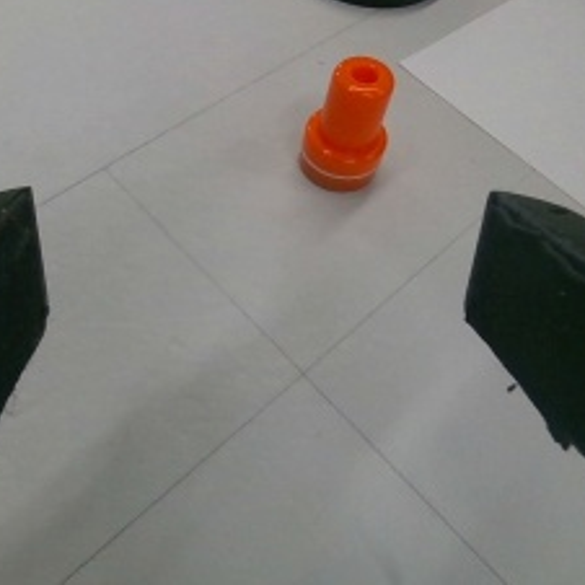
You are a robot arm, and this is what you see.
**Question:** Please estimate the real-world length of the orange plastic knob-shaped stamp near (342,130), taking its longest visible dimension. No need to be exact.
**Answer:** Best guess, 0.04 meters.

